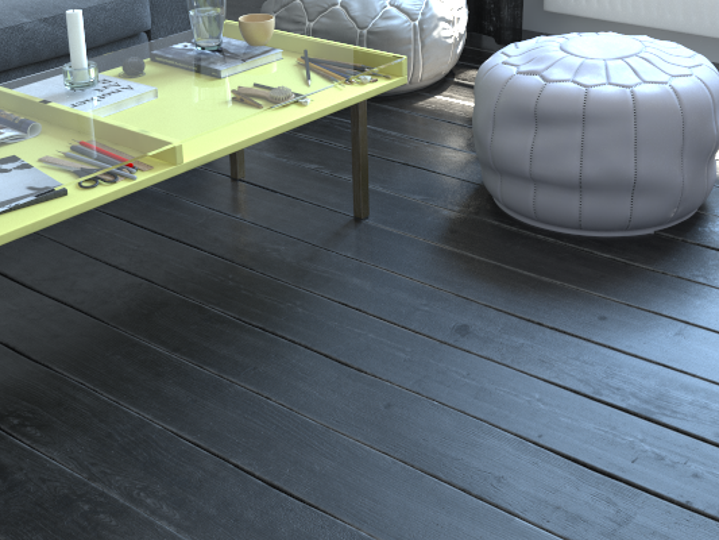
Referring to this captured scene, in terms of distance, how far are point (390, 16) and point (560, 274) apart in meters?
1.28

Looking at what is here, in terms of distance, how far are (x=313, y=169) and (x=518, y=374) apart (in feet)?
3.71

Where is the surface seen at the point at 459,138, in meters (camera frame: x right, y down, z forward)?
(0.28, -0.37, 3.36)

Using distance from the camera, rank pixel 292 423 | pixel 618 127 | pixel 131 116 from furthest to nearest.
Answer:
pixel 131 116, pixel 618 127, pixel 292 423

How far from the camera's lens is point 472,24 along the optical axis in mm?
4263

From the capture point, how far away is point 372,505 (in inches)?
75.0

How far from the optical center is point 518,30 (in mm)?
4135

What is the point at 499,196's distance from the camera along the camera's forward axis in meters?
2.84

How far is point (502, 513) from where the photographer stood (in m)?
1.88

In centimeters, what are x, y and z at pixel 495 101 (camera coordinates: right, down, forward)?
(32, -39, 273)

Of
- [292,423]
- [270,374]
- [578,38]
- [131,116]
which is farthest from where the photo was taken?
[131,116]

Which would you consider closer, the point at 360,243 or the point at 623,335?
the point at 623,335

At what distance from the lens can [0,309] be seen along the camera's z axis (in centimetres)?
251

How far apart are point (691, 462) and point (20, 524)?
1056mm

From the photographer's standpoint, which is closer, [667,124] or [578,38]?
[667,124]

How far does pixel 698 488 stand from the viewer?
1.92 metres

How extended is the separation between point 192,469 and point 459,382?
0.51 m

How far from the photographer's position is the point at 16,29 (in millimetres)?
3241

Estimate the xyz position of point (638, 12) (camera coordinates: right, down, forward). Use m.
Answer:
(0.96, -0.87, 3.97)

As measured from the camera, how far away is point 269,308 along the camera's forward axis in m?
2.48

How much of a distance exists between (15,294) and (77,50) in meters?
0.54

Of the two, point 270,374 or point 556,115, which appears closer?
point 270,374

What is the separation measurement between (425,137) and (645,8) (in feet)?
3.58
